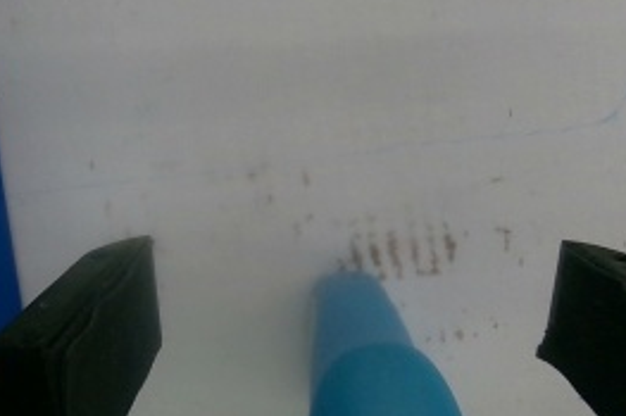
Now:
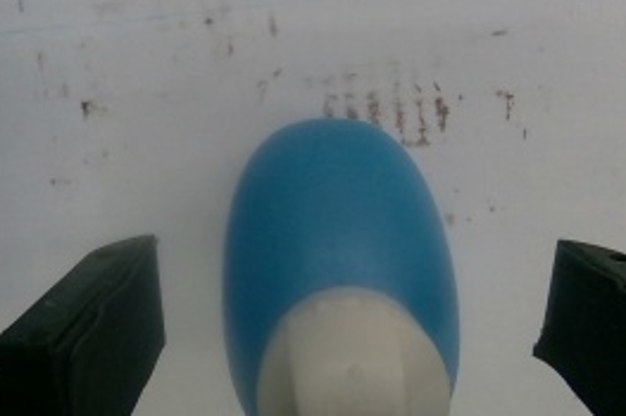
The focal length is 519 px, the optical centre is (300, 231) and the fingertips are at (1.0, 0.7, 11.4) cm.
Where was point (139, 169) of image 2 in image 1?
[192, 298]
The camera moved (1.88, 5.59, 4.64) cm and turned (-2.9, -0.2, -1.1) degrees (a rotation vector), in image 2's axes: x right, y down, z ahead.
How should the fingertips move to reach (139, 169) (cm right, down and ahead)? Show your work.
Same point in image 1: (192, 298)
Lens distortion: small
Corrected for the turn = (192, 298) rotated by (2.9, 0.2, 1.1) degrees = (193, 269)
Shift in y = 269 - 169 = 100 px
Pixels from centre = 269 - 231 = 38 px
Depth = (focal length * move down - pixels from centre * move ahead) / shift = (519 * 5.59 - 38 * 4.64) / 100 = (2901.21 - 176.32) / 100 = 2724.89 / 100 = 27.2 cm
Right of the camera = (x - centre x) * depth / focal length = (139 - 300) * 27.2 / 519 = -8.4 cm
Down from the camera = (y - centre y) * depth / focal length = (169 - 231) * 27.2 / 519 = -3.2 cm
From the fingertips = (right, down, depth) - fingertips = (-8.4, -3.2, 27.2) - (1.0, 0.7, 11.4) = (-9.4, -3.9, 15.8) cm
Between the fingers? no
